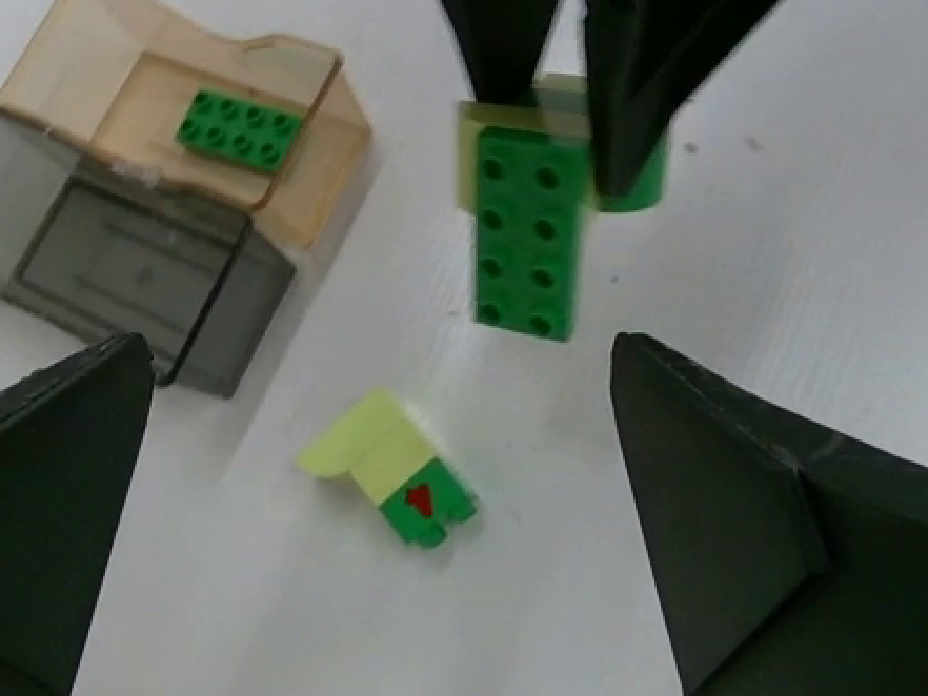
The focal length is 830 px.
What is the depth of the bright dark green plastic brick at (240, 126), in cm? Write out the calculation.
Real size ≈ 3.2 cm
Opposite edges: (229, 160), (248, 102)
Size in pixels = √((248 − 229)² + (160 − 102)²) = 61 px
Depth = focal length × real size ÷ size in pixels = 830 × 3.2 ÷ 61 = 43.5 cm
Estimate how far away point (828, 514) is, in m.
0.07
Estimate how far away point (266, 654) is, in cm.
34.8
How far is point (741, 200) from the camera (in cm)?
36.0
